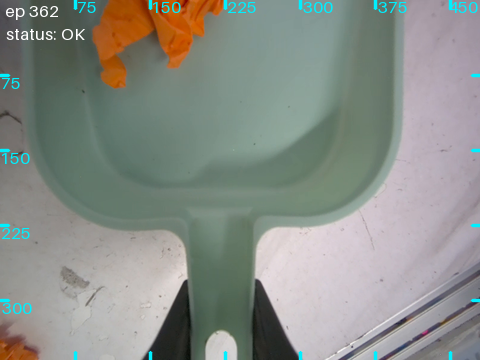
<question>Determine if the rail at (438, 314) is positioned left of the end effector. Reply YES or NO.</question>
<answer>NO.</answer>
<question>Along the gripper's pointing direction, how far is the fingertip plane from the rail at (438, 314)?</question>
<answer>4.6 cm.</answer>
